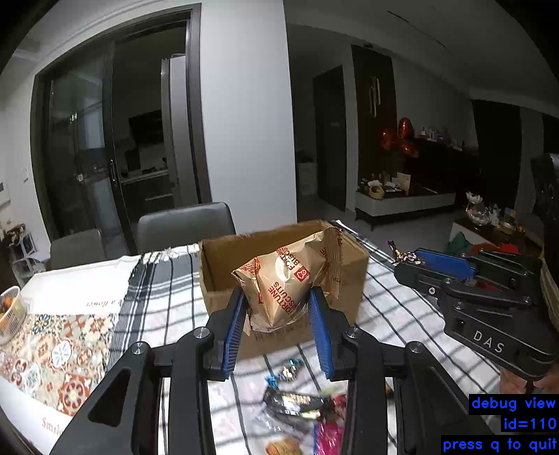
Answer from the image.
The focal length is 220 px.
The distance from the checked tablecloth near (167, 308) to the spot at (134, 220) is 11 feet.
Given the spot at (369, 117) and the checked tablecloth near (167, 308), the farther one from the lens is the spot at (369, 117).
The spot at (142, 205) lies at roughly 10 feet from the camera.
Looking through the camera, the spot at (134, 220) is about 10 feet away.
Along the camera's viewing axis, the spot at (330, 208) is 10 feet out.
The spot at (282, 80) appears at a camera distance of 4 feet.
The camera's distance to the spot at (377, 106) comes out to 7 feet.
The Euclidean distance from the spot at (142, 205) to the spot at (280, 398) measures 12 feet.
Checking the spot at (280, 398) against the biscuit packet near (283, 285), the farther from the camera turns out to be the spot at (280, 398).
